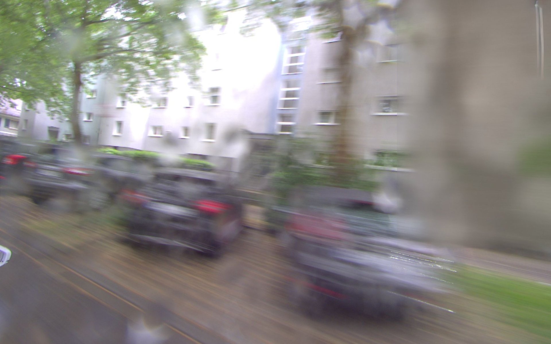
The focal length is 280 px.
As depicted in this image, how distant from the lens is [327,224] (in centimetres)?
295

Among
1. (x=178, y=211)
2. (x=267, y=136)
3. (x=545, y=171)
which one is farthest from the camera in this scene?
(x=267, y=136)

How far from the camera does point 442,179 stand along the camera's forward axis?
1321cm

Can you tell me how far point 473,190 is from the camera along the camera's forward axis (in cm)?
1258

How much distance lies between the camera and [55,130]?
3874 cm

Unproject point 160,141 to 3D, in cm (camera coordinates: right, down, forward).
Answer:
(-1120, -352, 2720)

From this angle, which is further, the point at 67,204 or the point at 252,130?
the point at 252,130

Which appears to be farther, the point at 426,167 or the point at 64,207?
the point at 426,167

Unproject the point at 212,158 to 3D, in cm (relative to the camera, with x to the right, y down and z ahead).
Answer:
(-490, -158, 2168)

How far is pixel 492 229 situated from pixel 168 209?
13536 mm

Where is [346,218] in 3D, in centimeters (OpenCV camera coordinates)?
(70, 37, 286)

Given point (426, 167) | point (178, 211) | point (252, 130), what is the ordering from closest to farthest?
point (178, 211)
point (426, 167)
point (252, 130)

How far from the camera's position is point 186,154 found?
911 inches

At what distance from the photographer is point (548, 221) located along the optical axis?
34.5ft

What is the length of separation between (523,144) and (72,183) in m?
16.1

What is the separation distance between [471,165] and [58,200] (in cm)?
1569

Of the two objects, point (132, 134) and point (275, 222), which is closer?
point (275, 222)

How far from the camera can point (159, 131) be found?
2792 centimetres

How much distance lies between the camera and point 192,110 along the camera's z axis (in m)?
23.1

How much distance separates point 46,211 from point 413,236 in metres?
8.20

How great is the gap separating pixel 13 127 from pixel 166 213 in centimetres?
6578

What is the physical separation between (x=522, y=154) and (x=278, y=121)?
15750 millimetres

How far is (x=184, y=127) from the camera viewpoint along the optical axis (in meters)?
26.0
